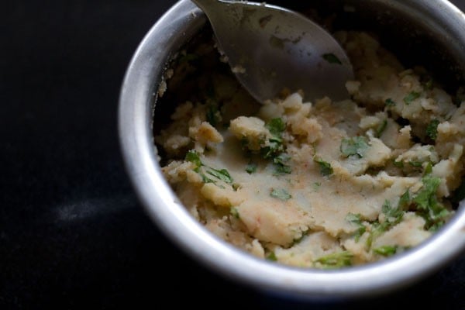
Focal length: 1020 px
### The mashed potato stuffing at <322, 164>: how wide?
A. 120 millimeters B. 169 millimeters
A

